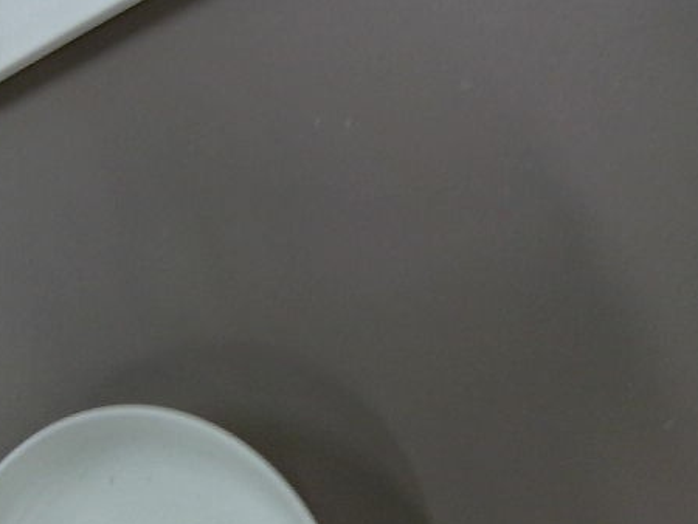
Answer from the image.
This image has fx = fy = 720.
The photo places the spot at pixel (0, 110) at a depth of 37 centimetres.
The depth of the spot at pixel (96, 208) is 34 centimetres.
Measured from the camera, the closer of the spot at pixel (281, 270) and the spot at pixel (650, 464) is the spot at pixel (650, 464).
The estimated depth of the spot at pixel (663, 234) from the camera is 27 centimetres.
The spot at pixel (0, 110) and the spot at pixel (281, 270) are 18 centimetres apart.
